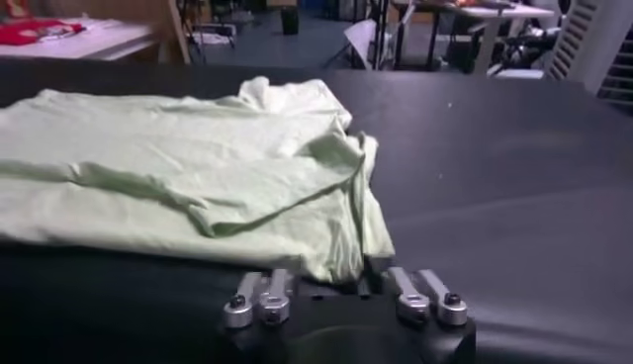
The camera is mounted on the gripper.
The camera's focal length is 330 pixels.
shallower of the surface at (290, 256) and the surface at (581, 177) = the surface at (290, 256)
camera depth of the surface at (328, 256) = 0.258 m
the surface at (585, 210)–the surface at (603, 153) distance = 0.147 m
the surface at (603, 153) camera range = 0.404 m
farther item, the surface at (585, 210) vs the surface at (527, 162) = the surface at (527, 162)
